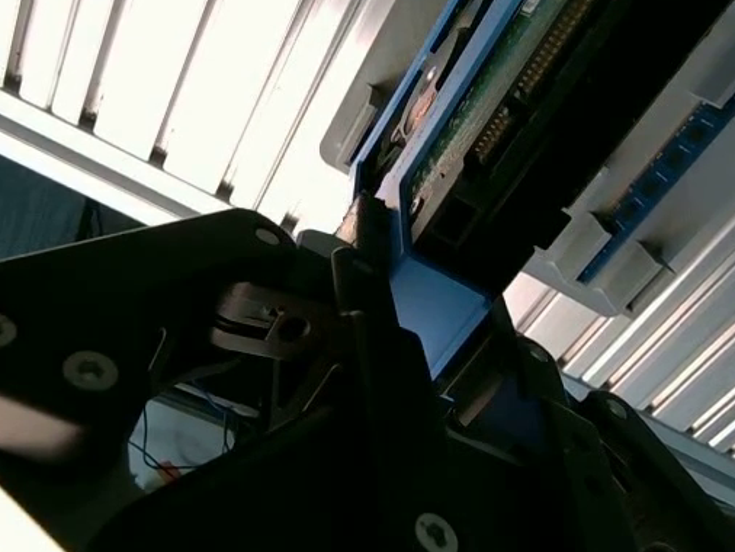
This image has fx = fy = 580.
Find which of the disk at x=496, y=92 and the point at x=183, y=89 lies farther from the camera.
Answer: the point at x=183, y=89
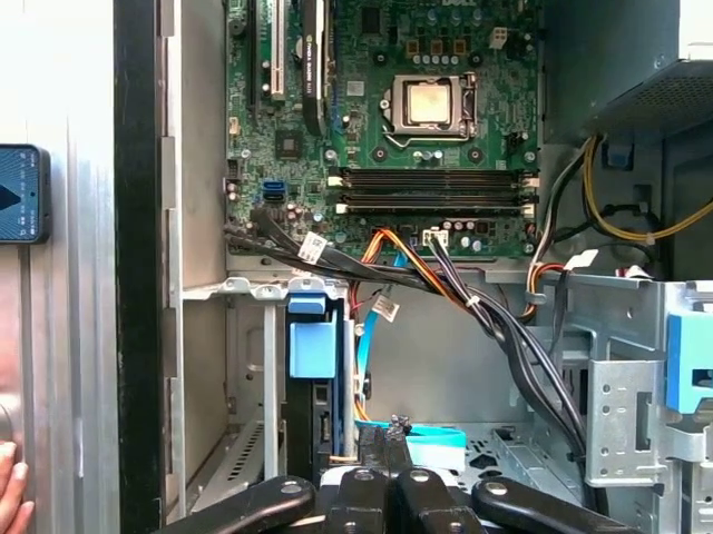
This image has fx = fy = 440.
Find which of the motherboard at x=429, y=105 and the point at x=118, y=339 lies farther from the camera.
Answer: the motherboard at x=429, y=105
